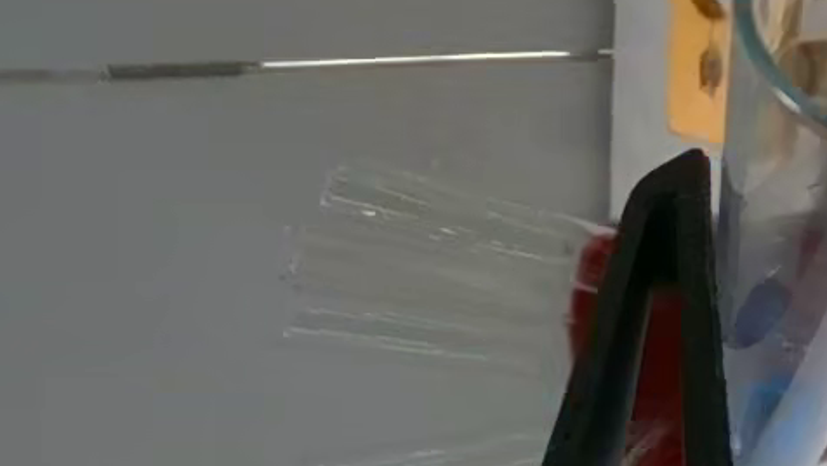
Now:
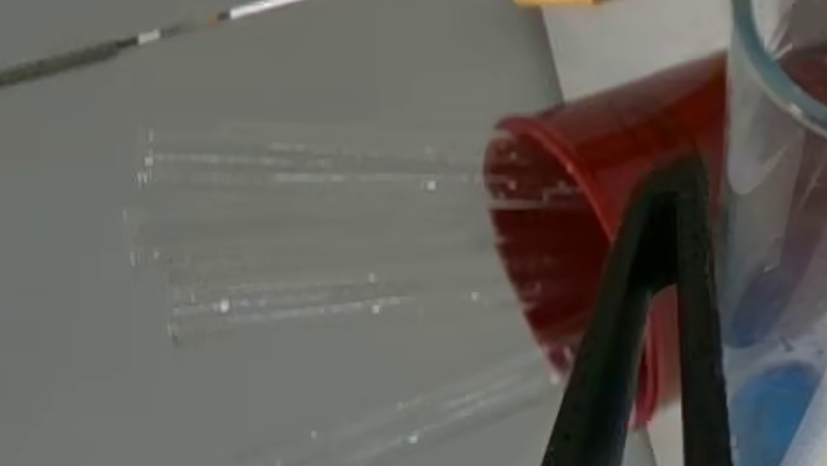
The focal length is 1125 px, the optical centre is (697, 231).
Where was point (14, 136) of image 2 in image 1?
[126, 126]
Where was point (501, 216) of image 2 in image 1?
[577, 303]
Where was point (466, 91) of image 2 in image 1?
[523, 179]
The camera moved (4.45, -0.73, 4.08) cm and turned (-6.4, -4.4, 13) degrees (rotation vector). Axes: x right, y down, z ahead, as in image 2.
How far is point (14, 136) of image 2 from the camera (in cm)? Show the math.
Match in image 1: (126, 126)
Lens distortion: small
With the camera's turn undone = (126, 126) rotated by (6.4, 4.4, -13) degrees = (203, 124)
Parallax in x = 203 - 14 = 189 px
Pixels from centre = 203 - 697 = -494 px
Depth = (focal length × move right - pixels from centre × move ahead) / parallax = (1125 × 4.45 - (-494) × 4.08) / 189 = (5006.25 - (-2015.52)) / 189 = 7021.77 / 189 = 37.2 cm
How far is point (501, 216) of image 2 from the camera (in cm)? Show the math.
Match in image 1: (577, 303)
Lens distortion: small
With the camera's turn undone = (577, 303) rotated by (6.4, 4.4, -13) degrees = (668, 193)
Parallax in x = 668 - 501 = 167 px
Pixels from centre = 668 - 697 = -29 px
Depth = (focal length × move right - pixels from centre × move ahead) / parallax = (1125 × 4.45 - (-29) × 4.08) / 167 = (5006.25 - (-118.32)) / 167 = 5124.57 / 167 = 30.7 cm
